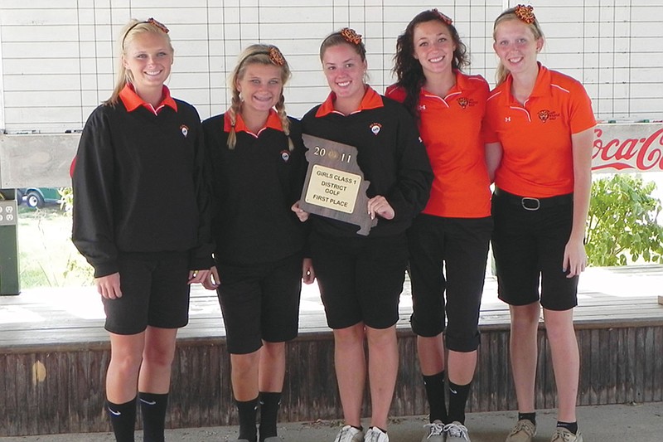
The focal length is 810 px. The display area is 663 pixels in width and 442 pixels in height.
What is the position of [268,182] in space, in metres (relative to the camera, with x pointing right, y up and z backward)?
(-0.23, 0.14, -3.00)

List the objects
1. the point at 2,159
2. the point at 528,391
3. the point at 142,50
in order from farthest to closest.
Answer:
1. the point at 2,159
2. the point at 528,391
3. the point at 142,50

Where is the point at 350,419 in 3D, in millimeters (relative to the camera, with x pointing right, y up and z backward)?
(74, -788, -3221)

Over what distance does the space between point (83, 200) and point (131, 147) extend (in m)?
0.24

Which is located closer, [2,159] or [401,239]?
[401,239]

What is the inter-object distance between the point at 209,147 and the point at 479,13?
209cm

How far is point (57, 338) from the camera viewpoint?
3492 millimetres

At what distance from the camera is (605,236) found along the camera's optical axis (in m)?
5.63

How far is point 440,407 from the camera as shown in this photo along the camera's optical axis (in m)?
3.37

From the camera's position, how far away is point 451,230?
3.10 m

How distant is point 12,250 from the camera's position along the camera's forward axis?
436 centimetres

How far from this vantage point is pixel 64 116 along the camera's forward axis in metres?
4.16

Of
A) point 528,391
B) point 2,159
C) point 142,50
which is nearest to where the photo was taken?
point 142,50

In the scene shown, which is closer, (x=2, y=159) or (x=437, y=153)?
(x=437, y=153)

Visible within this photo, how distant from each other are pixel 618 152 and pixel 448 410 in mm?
1927

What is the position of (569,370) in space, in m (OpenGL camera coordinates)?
(0.94, -0.59, -3.21)

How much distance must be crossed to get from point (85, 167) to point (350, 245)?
0.99 m

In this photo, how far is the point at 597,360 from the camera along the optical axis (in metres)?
3.75

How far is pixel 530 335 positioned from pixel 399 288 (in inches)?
24.6

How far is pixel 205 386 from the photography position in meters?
3.56

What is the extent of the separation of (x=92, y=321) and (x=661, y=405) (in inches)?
106

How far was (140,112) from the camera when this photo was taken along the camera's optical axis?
284 centimetres

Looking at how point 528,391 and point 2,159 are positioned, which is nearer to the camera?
point 528,391
